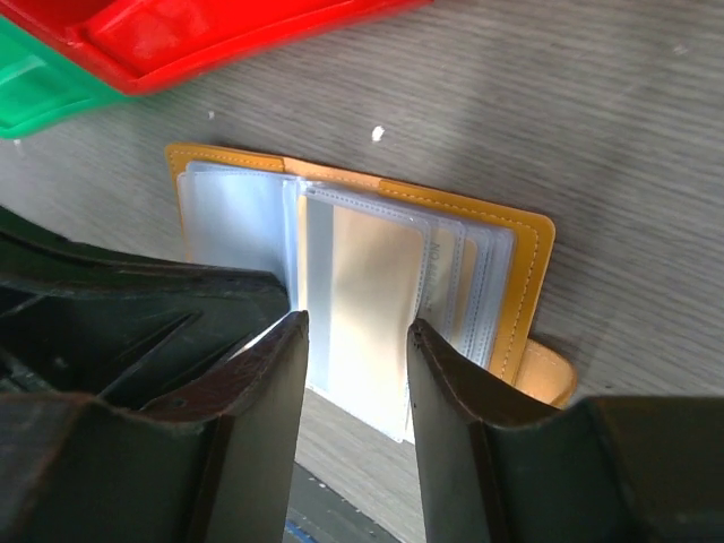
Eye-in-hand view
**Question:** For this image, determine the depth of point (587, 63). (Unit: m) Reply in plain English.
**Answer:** Relative to the camera, point (587, 63) sits at a depth of 0.107 m.

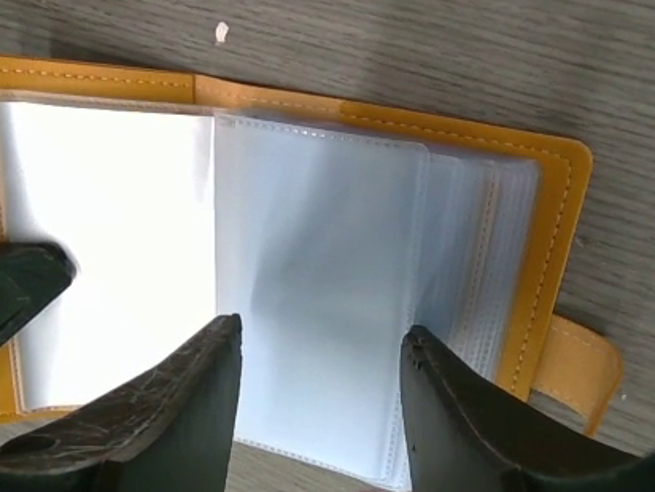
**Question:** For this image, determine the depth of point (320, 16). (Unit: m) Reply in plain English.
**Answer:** Relative to the camera, point (320, 16) sits at a depth of 0.146 m.

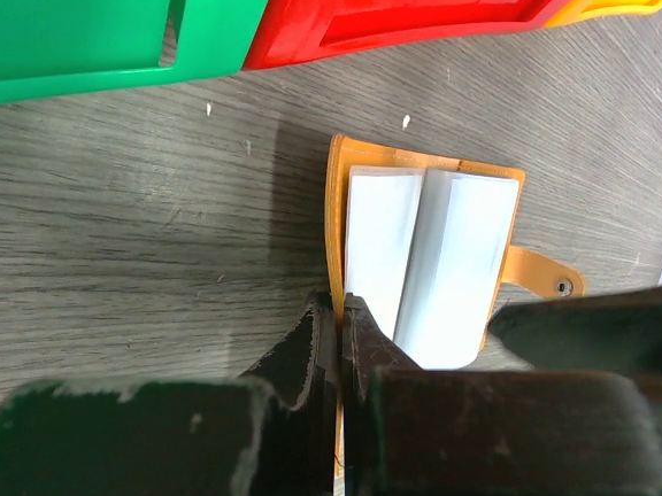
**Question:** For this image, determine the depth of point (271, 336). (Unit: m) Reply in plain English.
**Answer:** Relative to the camera, point (271, 336) sits at a depth of 0.160 m.

